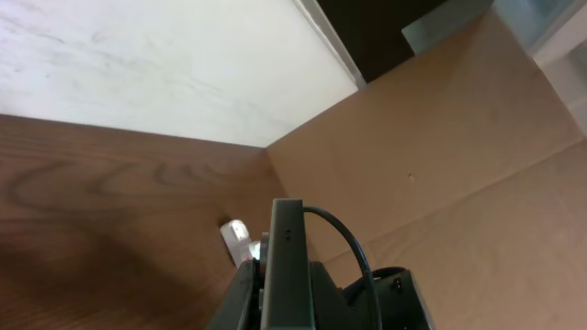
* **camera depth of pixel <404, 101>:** 983mm
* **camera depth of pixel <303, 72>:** 732mm
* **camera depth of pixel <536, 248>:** 858mm
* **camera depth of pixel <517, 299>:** 871mm
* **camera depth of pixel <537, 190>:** 859mm
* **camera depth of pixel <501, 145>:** 890mm
